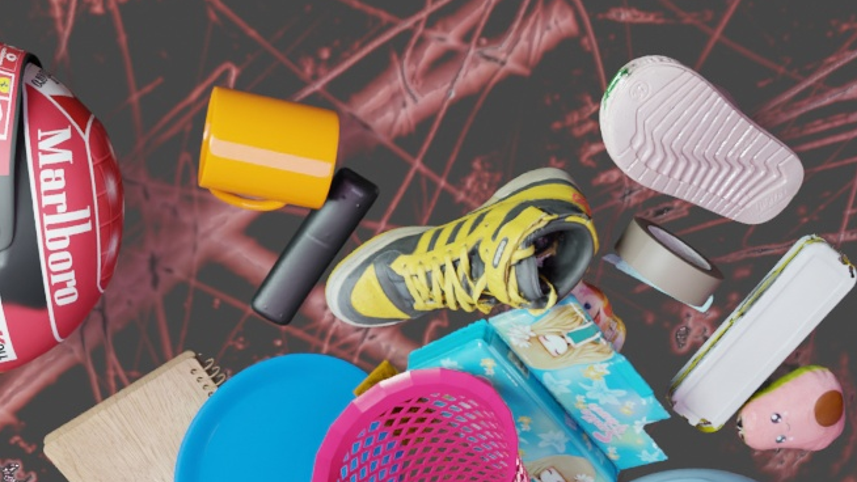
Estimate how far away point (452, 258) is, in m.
0.96
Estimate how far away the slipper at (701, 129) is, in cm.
100.3
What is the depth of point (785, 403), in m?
1.15
